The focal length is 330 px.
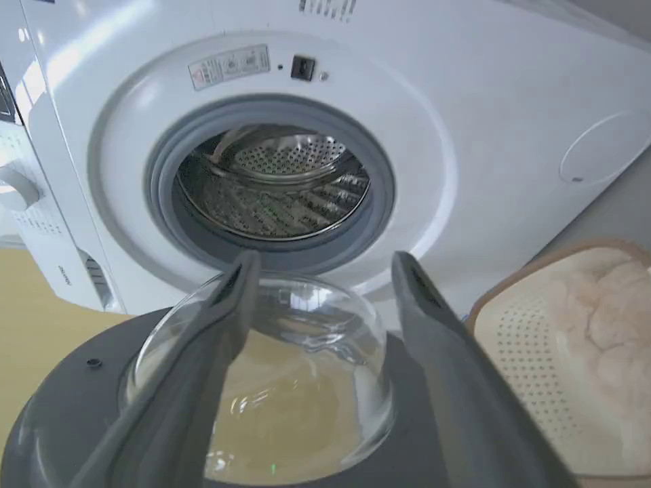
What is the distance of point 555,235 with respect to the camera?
0.554 metres

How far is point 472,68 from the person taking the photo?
1.079ft

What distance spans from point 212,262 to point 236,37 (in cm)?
35.5

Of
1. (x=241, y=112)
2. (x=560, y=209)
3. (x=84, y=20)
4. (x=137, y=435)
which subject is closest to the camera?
(x=137, y=435)

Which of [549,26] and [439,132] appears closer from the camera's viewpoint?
[549,26]

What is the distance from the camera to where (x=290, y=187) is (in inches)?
33.16

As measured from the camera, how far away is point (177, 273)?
0.568m

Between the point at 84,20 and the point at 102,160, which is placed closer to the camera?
the point at 84,20

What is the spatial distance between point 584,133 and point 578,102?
52 millimetres

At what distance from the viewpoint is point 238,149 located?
77.2cm

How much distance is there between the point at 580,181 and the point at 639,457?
33.7cm

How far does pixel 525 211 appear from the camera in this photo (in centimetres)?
50.3

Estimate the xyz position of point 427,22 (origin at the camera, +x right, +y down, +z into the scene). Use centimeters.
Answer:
(9.1, -19.7, 29.2)

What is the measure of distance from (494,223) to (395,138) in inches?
9.11

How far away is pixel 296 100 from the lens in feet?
1.157

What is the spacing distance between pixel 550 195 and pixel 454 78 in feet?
0.861

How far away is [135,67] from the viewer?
299 mm

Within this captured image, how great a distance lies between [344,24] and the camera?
0.286 m

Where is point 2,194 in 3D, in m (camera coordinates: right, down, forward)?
(-0.377, -0.058, 0.369)

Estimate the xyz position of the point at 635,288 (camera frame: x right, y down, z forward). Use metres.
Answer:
(0.326, 0.047, 0.346)

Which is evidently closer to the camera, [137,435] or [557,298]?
[137,435]

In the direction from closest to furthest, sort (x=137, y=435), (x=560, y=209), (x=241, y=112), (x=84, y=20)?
1. (x=137, y=435)
2. (x=84, y=20)
3. (x=241, y=112)
4. (x=560, y=209)

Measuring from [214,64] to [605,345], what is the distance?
0.504 m
